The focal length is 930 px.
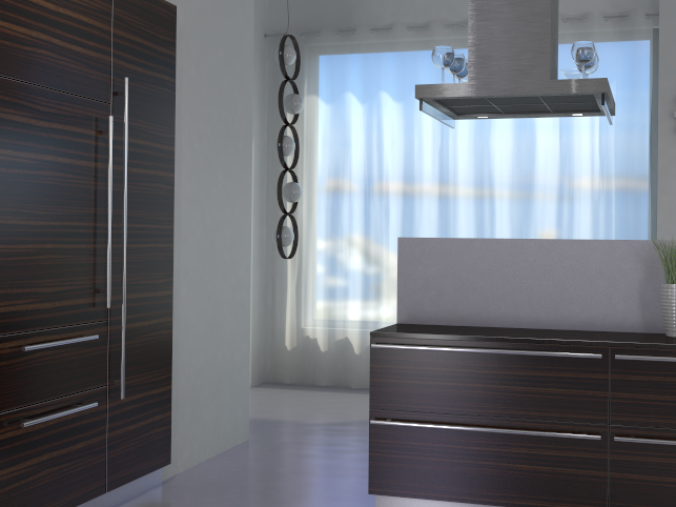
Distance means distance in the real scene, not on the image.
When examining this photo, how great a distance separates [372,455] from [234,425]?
1.64 m

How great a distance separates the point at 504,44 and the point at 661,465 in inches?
85.7

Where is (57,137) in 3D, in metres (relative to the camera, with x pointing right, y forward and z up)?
(-1.18, 3.99, 0.49)

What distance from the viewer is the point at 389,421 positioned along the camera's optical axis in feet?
14.2

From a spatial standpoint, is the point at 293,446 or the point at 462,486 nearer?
the point at 462,486

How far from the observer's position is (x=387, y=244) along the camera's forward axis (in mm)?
7933

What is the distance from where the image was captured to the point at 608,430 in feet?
13.2

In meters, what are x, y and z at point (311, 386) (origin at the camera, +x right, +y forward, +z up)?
(-0.23, 8.16, -1.16)

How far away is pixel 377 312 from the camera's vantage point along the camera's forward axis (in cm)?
797

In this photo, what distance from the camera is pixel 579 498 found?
4.08m

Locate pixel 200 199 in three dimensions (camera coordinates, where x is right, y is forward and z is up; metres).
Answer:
(-0.78, 5.33, 0.31)

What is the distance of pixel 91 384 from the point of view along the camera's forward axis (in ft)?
14.0

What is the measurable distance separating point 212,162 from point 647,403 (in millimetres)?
2807

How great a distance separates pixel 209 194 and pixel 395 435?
1.91 metres

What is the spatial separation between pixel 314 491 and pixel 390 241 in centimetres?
344

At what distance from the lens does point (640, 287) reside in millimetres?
4427

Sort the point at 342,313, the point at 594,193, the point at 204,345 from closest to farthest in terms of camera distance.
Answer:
the point at 204,345 < the point at 594,193 < the point at 342,313

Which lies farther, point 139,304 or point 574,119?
point 574,119

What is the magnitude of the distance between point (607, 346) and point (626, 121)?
145 inches

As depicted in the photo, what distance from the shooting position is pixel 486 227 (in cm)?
764

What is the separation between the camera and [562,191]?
24.3 feet

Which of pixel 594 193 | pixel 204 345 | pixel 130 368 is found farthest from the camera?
pixel 594 193

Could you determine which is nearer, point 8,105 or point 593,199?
point 8,105
